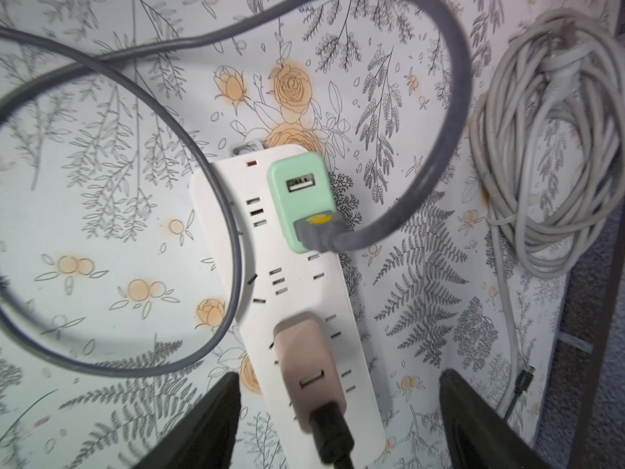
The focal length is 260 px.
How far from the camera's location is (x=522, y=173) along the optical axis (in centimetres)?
20.1

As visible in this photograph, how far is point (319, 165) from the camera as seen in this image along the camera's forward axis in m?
0.117

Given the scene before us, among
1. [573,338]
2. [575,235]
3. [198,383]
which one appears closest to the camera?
[198,383]

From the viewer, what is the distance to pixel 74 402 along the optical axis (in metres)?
0.175

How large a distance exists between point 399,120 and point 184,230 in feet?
0.575

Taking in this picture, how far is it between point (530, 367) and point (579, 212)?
16.0 centimetres

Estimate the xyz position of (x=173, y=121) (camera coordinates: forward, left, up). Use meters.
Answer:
(0.156, 0.077, 0.059)

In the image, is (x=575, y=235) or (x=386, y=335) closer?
(x=386, y=335)

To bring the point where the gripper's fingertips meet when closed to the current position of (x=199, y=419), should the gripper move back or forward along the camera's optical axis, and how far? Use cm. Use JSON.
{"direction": "back", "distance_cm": 2.1}

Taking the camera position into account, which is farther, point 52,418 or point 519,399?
point 519,399

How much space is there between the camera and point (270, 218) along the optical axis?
159mm

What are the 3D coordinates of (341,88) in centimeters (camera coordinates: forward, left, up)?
(19.1, -2.2, 9.9)

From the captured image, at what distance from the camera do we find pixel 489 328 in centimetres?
25.6

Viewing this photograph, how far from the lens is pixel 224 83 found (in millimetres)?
173

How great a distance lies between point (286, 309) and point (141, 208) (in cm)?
10.6

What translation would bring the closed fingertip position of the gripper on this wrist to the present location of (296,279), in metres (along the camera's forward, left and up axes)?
(0.073, 0.019, 0.025)

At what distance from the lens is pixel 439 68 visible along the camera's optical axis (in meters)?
0.208

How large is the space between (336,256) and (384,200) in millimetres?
69

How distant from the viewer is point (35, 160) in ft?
0.516

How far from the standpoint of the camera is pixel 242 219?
15.6 cm

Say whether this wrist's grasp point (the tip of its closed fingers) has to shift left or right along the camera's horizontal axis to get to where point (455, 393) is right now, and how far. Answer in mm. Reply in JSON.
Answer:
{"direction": "right", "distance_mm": 35}

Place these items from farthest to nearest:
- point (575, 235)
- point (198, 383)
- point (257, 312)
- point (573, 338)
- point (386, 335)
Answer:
point (573, 338) > point (575, 235) > point (386, 335) > point (198, 383) > point (257, 312)

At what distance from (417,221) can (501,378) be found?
204 millimetres

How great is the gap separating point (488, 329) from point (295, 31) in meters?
0.303

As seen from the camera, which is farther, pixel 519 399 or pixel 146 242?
pixel 519 399

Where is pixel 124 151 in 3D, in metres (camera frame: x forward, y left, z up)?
(0.166, 0.109, 0.045)

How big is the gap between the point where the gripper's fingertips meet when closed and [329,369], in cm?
3.6
